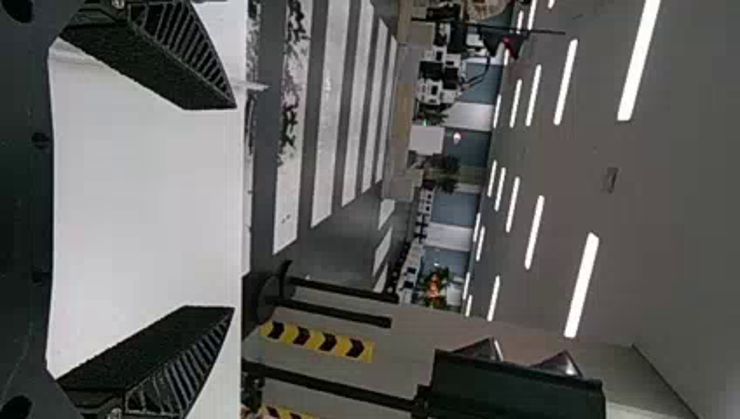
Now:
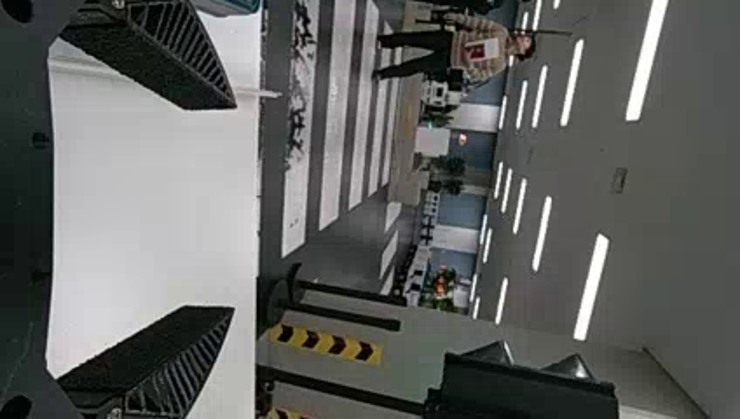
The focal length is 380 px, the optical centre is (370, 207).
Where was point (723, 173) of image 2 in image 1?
[712, 173]
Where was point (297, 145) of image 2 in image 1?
[290, 141]
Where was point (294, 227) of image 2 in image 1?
[285, 223]
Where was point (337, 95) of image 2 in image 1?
[331, 91]
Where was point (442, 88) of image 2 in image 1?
[437, 86]
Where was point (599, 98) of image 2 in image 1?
[592, 98]
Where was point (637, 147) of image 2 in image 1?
[629, 147]
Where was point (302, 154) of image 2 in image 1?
[295, 150]
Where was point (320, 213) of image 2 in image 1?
[312, 210]
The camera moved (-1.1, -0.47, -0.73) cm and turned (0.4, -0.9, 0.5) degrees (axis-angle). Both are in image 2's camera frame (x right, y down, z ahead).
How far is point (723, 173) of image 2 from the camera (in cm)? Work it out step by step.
Same point in image 1: (712, 173)
Lens distortion: small
With the camera's turn undone = (712, 173) rotated by (-0.4, 0.9, -0.5) degrees = (722, 172)
Shift in x = 722 - 723 = -1 px, too small to triangulate
Estimated depth: about 232.7 cm
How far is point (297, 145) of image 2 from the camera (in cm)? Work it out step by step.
Same point in image 1: (290, 141)
Lens distortion: small
With the camera's turn undone = (290, 141) rotated by (-0.4, 0.9, -0.5) degrees = (296, 145)
Shift in x = 296 - 297 = -1 px, too small to triangulate
Estimated depth: about 266.8 cm
